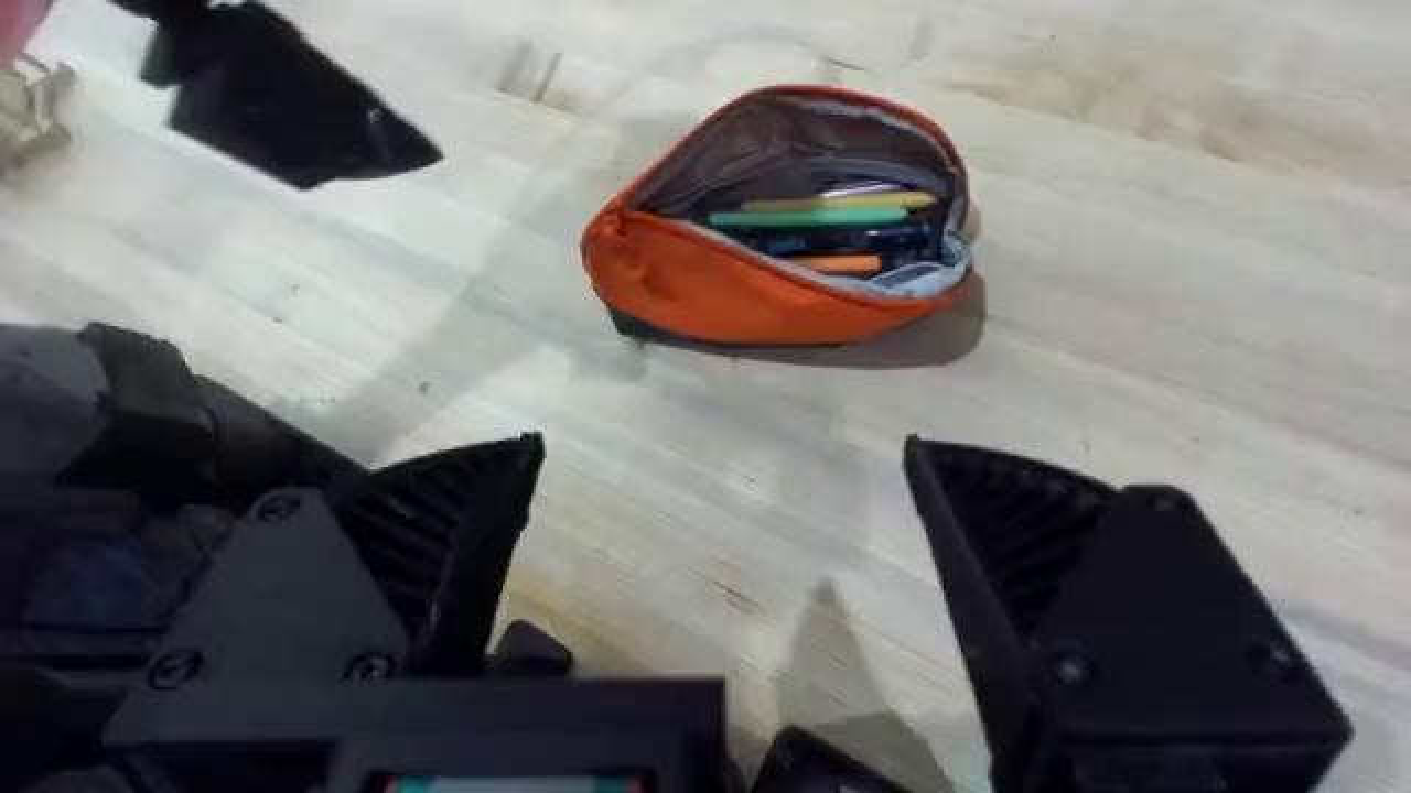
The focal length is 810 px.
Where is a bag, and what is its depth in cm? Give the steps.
Location: (728, 298)
Edges: (782, 84), (782, 362)
Apparent size = 362 - 84 = 278 px
True size ≈ 16.0 cm
Distance from the camera = focal length × true size / apparent size = 810 × 16.0 / 278 = 46.6 cm
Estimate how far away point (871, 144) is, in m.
0.437
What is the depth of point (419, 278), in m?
0.579
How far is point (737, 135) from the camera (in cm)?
43.6
